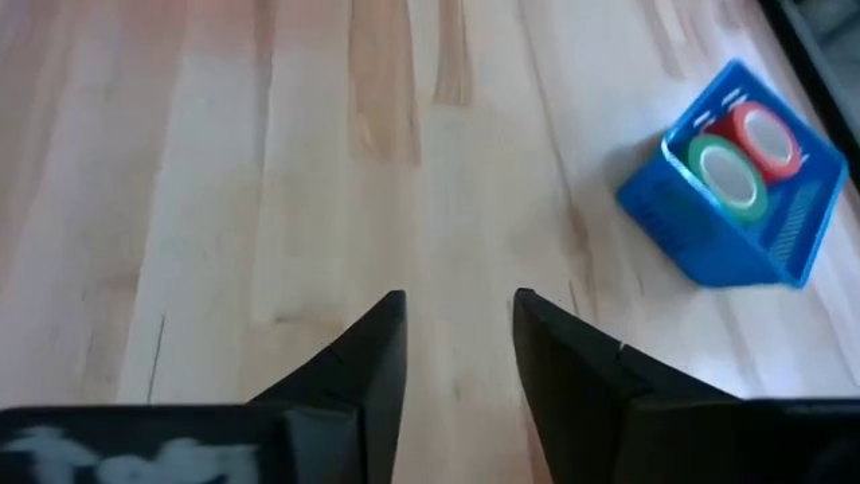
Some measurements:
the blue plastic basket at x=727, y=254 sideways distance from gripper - right 17.0 cm
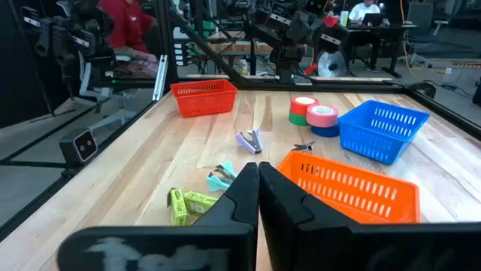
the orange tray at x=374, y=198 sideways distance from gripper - right 15.4 cm
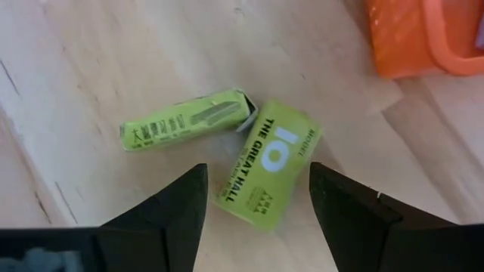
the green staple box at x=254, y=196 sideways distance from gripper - left 0.5 cm
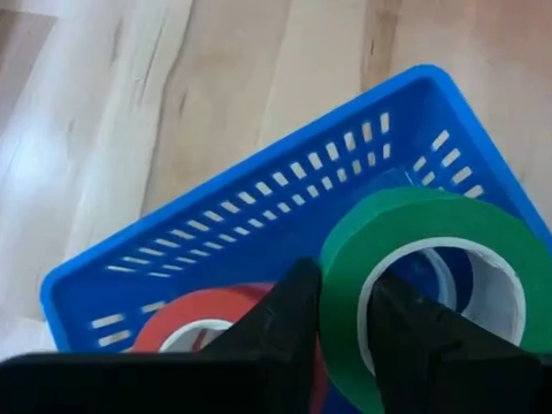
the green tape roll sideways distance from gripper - right 1.5 cm
